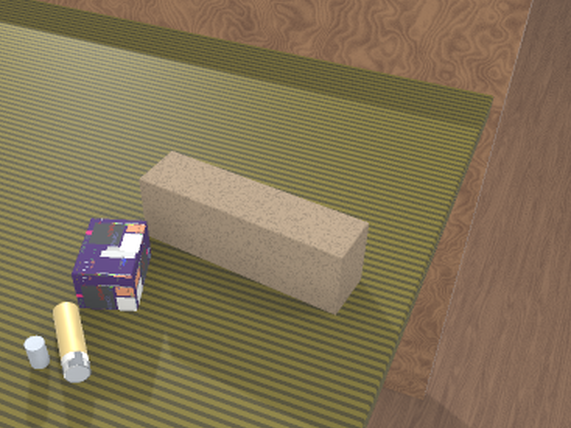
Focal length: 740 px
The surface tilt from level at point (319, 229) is 0 degrees.
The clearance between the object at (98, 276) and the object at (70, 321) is 0.9 cm.
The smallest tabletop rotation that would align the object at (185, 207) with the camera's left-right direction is 29 degrees.
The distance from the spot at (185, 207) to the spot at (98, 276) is 9.8 cm.
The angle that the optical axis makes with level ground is 40 degrees.
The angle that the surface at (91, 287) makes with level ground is 90 degrees.
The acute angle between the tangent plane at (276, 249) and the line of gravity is 0 degrees.
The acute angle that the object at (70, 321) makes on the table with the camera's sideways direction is 71 degrees.
